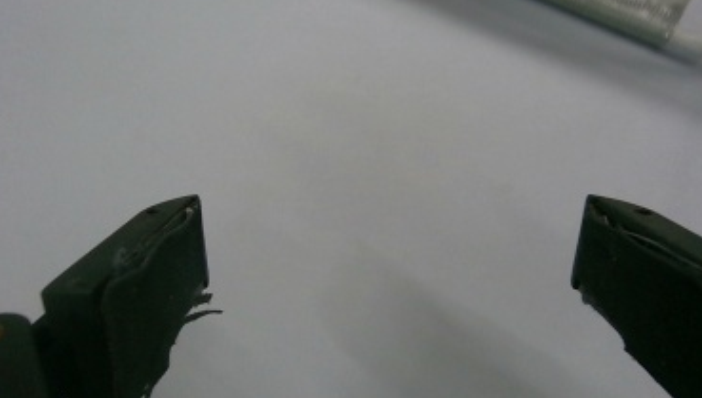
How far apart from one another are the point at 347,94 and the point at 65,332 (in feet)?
0.49

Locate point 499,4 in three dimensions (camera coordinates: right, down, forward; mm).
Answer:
(81, -106, 221)

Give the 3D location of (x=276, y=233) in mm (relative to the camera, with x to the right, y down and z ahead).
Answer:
(-27, 13, 153)

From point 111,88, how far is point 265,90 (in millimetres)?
73

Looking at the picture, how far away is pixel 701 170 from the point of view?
0.546ft

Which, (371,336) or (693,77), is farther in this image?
(693,77)

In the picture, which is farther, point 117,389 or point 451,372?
point 451,372

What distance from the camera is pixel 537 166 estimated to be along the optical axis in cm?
16.8

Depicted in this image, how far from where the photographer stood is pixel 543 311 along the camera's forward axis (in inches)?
5.46

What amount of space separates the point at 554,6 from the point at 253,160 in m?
0.18

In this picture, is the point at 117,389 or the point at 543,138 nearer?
the point at 117,389

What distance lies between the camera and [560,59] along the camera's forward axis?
0.651ft

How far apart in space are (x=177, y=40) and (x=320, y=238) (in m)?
0.13

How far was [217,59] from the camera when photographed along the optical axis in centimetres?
20.0

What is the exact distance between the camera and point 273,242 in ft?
0.50

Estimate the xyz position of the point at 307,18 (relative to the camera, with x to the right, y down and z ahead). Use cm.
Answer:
(-2.3, -9.6, 21.5)

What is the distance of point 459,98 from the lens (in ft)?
0.61

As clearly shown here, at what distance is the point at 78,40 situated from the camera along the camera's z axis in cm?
20.8

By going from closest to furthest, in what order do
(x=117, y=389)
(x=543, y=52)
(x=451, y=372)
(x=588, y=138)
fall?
(x=117, y=389) → (x=451, y=372) → (x=588, y=138) → (x=543, y=52)

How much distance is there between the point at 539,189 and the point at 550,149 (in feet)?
0.07

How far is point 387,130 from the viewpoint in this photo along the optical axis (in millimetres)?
177

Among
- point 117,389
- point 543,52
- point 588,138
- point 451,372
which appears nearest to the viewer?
point 117,389

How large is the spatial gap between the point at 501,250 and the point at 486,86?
0.269 feet
